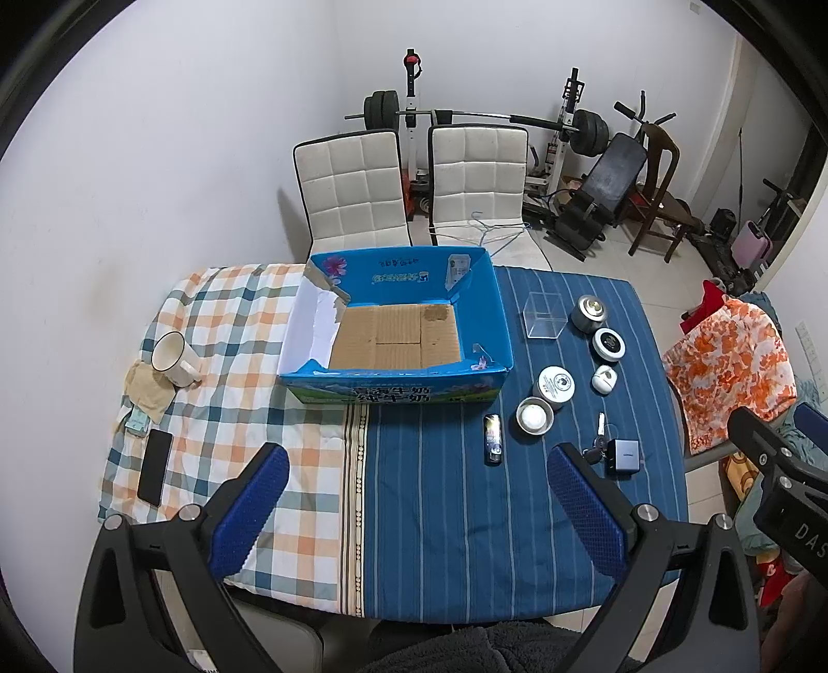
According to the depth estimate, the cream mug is 18.9 inches from the camera.
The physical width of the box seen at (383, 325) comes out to 13.6 inches.
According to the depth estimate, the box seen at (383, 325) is 23.5 inches from the camera.
